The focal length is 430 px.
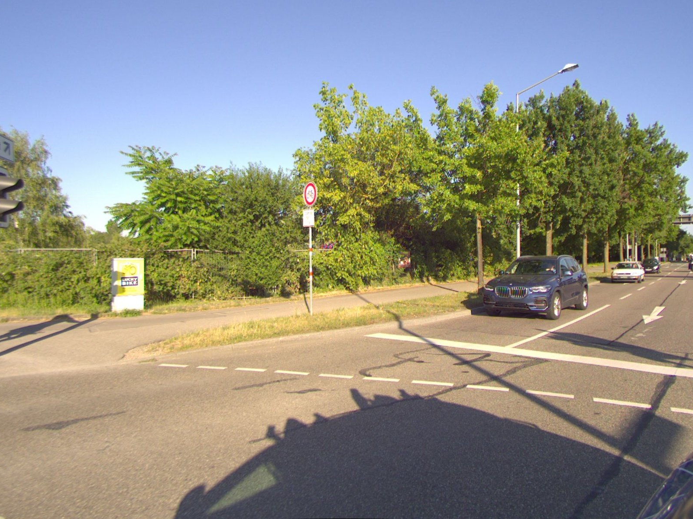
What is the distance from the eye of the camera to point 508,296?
11962 millimetres

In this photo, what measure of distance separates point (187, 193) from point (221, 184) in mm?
1378

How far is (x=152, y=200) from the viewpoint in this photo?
16619 millimetres

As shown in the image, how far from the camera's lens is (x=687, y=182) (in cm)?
3801

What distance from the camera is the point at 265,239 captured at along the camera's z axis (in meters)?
16.9

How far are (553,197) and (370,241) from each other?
35.3 ft

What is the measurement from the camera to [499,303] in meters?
12.2

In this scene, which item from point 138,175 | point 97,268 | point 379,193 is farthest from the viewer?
point 379,193

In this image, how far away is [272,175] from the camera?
16423 mm

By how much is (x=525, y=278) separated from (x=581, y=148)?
14.4m

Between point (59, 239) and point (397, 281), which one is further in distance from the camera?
point (59, 239)

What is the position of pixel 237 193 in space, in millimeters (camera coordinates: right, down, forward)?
(-4124, -2380, 16196)

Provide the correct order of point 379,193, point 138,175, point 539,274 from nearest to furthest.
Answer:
point 539,274, point 138,175, point 379,193

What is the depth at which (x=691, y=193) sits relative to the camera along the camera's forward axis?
34422 mm

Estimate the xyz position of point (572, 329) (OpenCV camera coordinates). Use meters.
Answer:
(4.93, 1.48, 9.39)

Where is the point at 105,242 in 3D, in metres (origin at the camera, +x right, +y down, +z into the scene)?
(-8.52, -0.56, 15.14)

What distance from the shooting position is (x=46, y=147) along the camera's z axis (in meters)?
34.5

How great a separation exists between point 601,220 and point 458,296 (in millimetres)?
22222

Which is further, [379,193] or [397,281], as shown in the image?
[397,281]

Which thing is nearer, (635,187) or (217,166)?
(217,166)

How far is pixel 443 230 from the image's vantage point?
1000 inches

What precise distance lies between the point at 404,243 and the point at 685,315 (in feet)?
46.7

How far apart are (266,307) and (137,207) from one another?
679 centimetres
